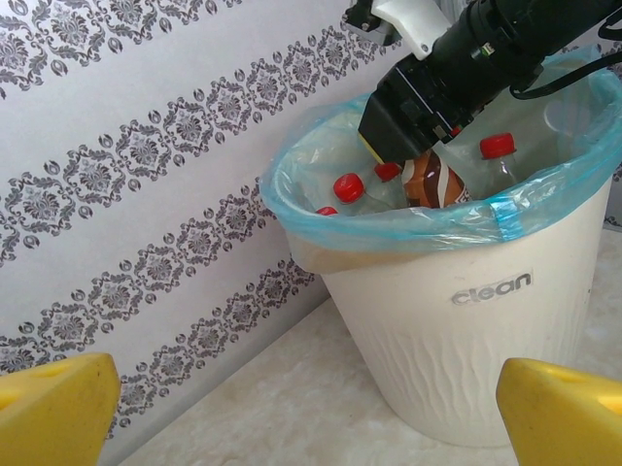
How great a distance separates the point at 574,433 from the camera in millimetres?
69

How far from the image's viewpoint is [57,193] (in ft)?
1.319

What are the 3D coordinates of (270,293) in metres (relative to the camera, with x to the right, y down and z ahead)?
(-0.052, 0.089, 0.591)

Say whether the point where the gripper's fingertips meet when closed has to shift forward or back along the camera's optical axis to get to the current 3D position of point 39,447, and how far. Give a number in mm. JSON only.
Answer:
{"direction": "back", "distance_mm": 26}

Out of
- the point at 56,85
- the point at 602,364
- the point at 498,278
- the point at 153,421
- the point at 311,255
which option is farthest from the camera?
the point at 153,421

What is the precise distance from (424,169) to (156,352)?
41.2cm

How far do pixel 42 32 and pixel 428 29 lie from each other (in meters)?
0.354

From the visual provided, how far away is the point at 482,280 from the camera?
233 millimetres

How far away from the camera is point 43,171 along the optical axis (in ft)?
1.279

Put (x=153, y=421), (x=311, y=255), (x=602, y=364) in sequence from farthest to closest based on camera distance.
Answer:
(x=153, y=421), (x=602, y=364), (x=311, y=255)

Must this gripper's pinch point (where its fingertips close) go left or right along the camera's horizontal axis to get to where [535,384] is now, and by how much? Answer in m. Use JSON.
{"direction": "right", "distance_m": 0.048}

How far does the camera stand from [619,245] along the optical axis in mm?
519

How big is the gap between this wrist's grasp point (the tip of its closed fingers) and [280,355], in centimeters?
49.9

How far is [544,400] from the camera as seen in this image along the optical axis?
77mm

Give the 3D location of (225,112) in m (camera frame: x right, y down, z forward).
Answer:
(-0.099, -0.156, 0.480)

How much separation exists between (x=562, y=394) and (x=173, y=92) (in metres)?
0.462

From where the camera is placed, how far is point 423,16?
10.54 inches

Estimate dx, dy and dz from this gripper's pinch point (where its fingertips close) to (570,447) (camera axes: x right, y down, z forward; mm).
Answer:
(49, 5, -23)

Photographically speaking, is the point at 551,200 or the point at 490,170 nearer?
the point at 551,200

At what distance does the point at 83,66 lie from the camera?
38.5 cm

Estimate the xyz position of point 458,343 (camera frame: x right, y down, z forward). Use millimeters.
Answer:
(112, 78, 276)

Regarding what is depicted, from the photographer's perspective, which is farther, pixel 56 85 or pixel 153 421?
pixel 153 421

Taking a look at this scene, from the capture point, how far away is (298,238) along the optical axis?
0.271 m

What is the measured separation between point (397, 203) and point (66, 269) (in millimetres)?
384

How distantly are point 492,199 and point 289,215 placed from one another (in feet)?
0.431

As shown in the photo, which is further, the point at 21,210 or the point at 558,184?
the point at 21,210

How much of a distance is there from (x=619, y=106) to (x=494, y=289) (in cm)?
13.4
